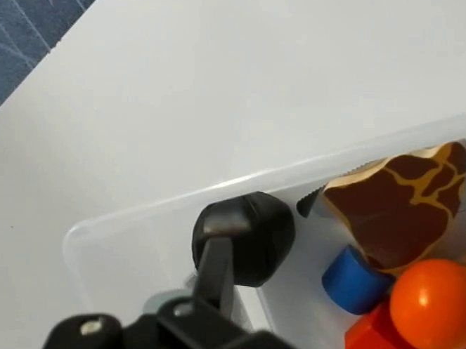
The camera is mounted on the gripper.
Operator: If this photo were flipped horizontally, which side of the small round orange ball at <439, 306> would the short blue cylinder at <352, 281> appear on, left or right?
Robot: right
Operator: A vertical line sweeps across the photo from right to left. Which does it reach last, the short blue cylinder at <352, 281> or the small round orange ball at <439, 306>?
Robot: the short blue cylinder
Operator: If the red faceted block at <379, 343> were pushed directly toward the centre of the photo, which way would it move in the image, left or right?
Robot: left
